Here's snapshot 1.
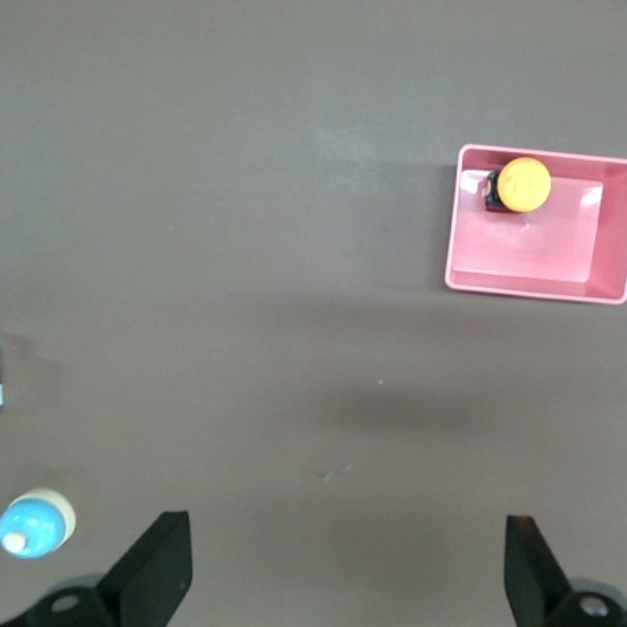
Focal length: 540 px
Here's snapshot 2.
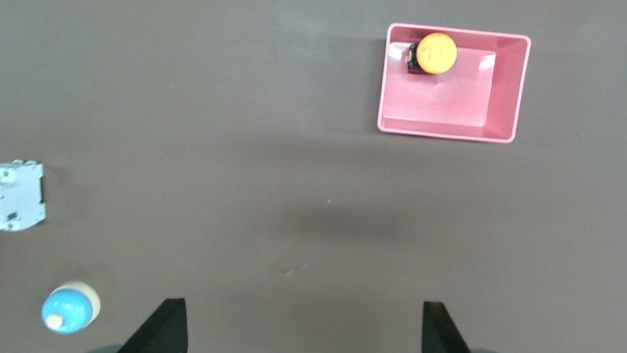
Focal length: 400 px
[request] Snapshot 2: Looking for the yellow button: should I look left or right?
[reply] right
